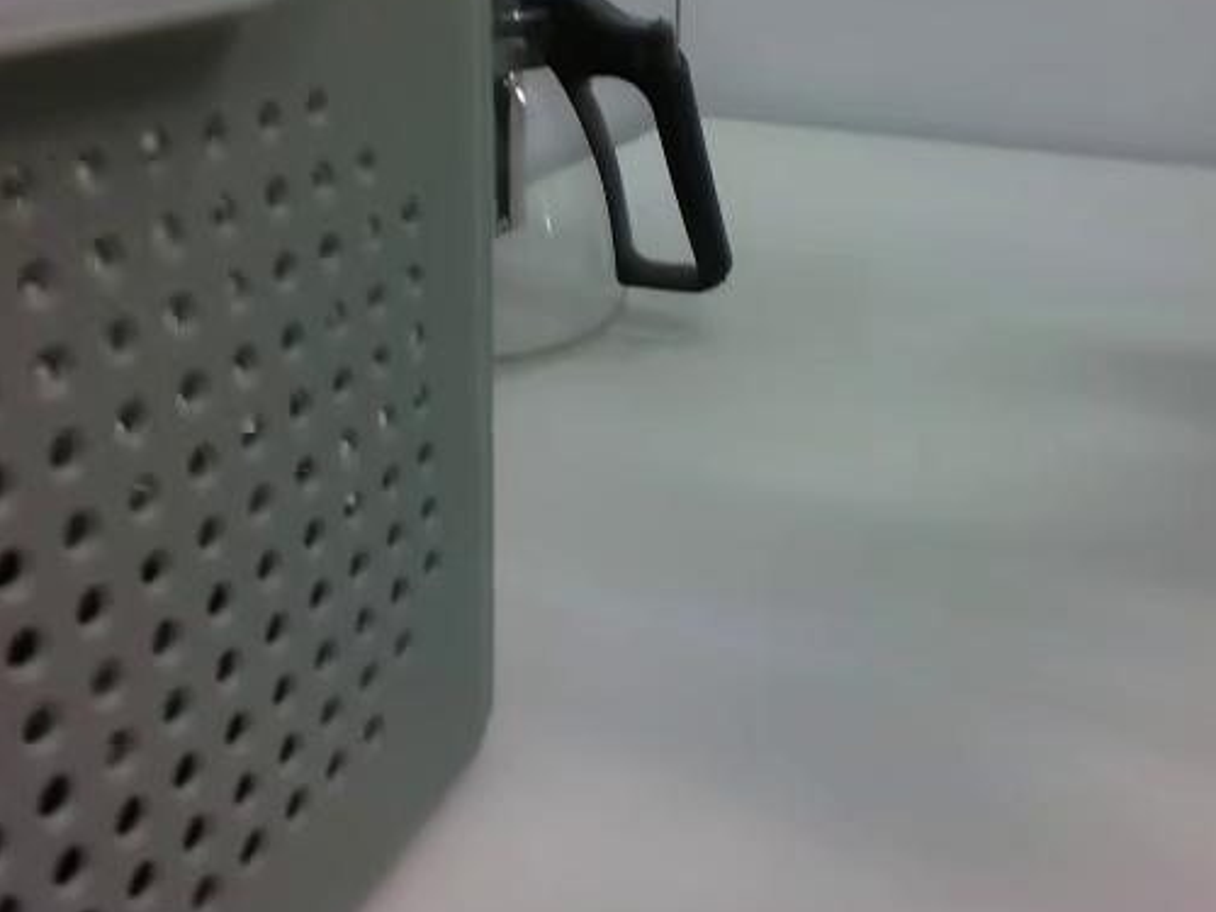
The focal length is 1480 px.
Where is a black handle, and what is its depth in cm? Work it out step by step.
Position in the image: (597, 40)
Endpoints: (591, 148), (696, 109)
Size in pixels = √((696 - 591)² + (148 - 109)²) = 112 px
True size ≈ 3.9 cm
Depth = focal length × true size / size in pixels = 1480 × 3.9 / 112 = 51.5 cm
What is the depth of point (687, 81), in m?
0.485
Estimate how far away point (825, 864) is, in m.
0.271
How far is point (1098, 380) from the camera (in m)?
0.495
